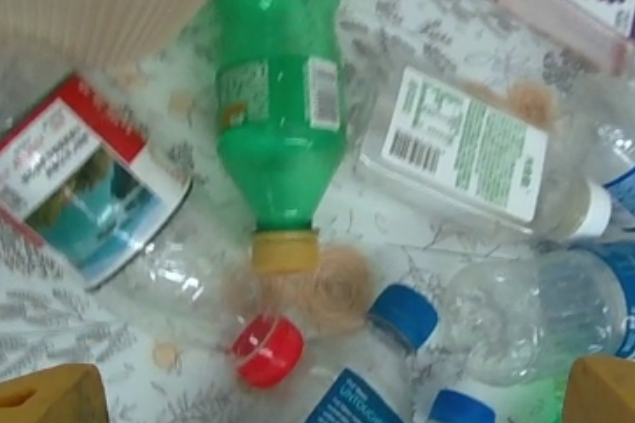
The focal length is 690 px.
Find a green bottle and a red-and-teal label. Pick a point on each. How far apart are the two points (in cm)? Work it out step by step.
Green bottle: pixel (275, 95), depth ≈ 30.0 cm
Red-and-teal label: pixel (84, 182), depth ≈ 25.2 cm
Offset in the image plane ≈ 7.5 cm
Depth offset = 30.0 - 25.2 = 4.8 cm
Straight-line distance = sqrt(offset in the image plane^2 + depth offset^2) = sqrt(7.5^2 + 4.8^2) = 8.9 cm
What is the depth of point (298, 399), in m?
0.290
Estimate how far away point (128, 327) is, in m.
0.310
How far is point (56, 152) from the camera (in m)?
0.249
